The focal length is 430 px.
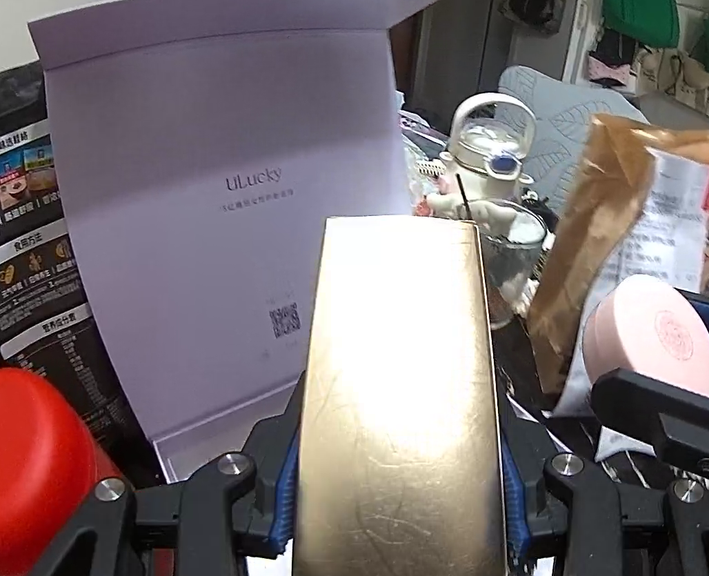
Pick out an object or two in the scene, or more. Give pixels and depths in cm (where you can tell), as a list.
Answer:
- red tub (10, 468)
- gold box (397, 413): 9.1 cm

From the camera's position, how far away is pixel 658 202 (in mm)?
249

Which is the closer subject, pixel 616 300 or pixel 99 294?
pixel 616 300

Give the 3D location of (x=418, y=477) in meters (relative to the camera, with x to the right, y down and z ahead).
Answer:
(0.013, 0.041, 0.084)

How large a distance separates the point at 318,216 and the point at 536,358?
25.0 centimetres

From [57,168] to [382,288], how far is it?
0.19 meters

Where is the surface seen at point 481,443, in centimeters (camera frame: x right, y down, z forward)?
(2.8, 3.5, 8.6)

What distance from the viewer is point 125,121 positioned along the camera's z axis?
19.0 cm

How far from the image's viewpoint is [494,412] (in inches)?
3.56

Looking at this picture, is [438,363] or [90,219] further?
[90,219]

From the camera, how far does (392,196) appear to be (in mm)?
289

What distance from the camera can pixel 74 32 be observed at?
0.449ft

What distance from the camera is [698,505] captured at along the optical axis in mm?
53

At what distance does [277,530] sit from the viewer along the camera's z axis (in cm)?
7.0

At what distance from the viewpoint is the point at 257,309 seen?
0.26m

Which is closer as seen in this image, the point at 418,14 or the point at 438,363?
the point at 438,363

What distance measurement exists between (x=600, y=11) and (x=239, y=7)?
1.93 m

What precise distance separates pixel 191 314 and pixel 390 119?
18.1 centimetres
